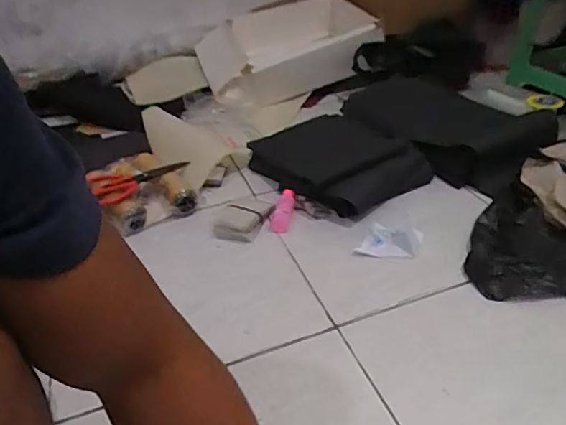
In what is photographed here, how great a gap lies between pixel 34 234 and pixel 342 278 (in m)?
0.616

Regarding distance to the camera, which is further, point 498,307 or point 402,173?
point 402,173

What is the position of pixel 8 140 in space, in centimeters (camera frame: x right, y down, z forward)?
(-11.8, -3.1, 20.8)

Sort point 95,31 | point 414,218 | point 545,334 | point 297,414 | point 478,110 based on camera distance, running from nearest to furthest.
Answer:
point 297,414 < point 545,334 < point 414,218 < point 478,110 < point 95,31

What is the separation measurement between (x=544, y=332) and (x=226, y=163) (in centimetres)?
69.0

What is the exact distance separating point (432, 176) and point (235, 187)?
0.405m

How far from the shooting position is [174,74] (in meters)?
1.325

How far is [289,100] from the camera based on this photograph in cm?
137.5

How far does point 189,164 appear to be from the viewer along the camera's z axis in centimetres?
101.1

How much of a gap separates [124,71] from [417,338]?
114.3cm

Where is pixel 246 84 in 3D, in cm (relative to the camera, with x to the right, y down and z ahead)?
(-9.7, -33.6, 126.6)

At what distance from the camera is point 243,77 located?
49.44 inches

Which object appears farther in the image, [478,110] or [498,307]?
[478,110]

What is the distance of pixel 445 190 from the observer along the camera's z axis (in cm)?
97.0

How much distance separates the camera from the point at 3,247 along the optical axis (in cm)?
19.7

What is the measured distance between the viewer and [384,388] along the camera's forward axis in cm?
61.4

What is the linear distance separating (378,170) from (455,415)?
510 millimetres

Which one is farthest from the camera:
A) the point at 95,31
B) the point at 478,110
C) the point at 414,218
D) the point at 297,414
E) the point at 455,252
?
the point at 95,31

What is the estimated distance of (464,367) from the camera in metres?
0.635

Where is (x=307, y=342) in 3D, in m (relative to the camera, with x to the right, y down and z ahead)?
(0.036, 0.186, 0.692)

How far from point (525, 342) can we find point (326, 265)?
1.020 feet

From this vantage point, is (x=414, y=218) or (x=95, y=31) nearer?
(x=414, y=218)

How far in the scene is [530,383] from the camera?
606 millimetres
